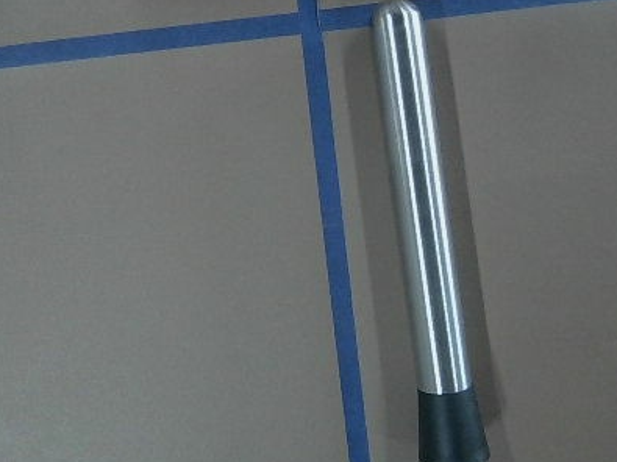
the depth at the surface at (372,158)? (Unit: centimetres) 33.6 centimeters
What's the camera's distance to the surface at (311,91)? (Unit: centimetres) 33.2 centimeters
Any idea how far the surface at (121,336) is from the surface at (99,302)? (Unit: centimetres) 1.9 centimeters
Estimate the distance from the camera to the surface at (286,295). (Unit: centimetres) 34.5 centimeters
